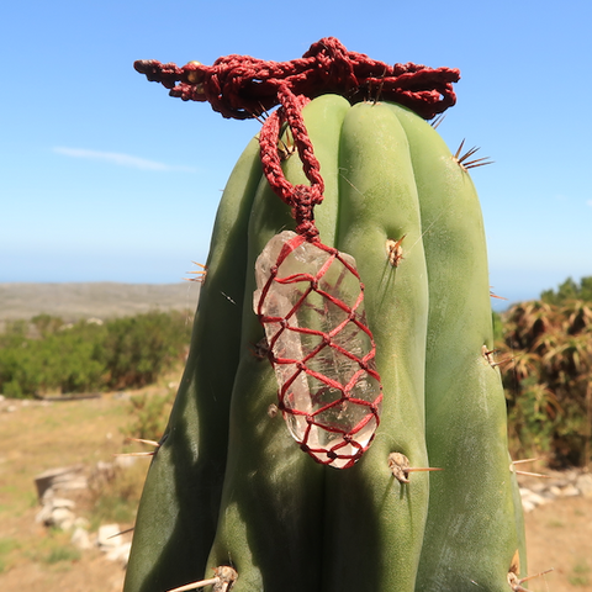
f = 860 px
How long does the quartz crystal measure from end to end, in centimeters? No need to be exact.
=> 6
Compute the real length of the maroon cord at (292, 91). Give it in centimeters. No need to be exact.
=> 9
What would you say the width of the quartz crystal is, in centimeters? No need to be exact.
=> 2
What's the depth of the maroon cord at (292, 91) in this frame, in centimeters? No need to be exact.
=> 24
